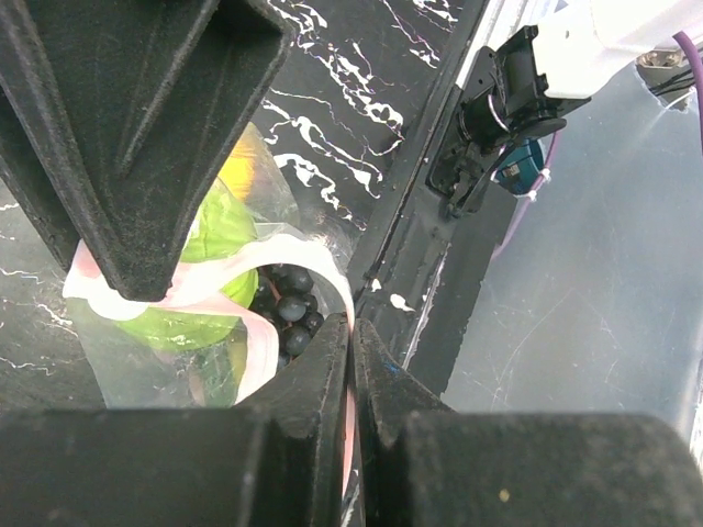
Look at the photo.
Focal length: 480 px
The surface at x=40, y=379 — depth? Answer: 36.0 centimeters.
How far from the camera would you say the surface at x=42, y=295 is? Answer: 36.8 centimeters.
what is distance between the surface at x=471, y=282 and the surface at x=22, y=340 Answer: 41.7 centimeters.
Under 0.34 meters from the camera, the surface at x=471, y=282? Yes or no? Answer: No.
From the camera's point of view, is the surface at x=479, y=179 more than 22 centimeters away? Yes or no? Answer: Yes.
